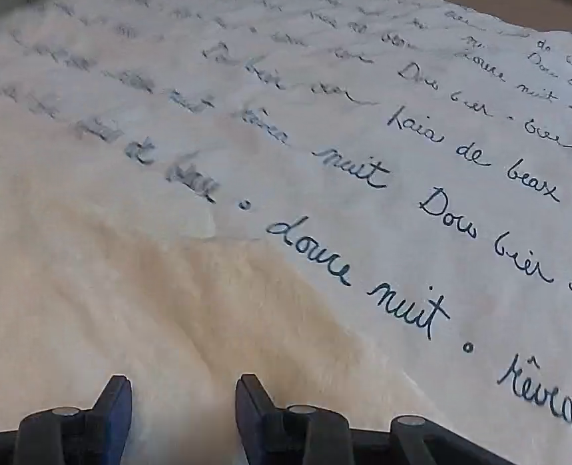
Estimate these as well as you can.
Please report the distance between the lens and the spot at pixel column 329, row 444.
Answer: Around 8.2 cm
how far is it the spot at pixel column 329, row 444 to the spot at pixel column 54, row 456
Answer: Around 4.7 cm
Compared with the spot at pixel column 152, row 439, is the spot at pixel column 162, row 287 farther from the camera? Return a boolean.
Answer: True
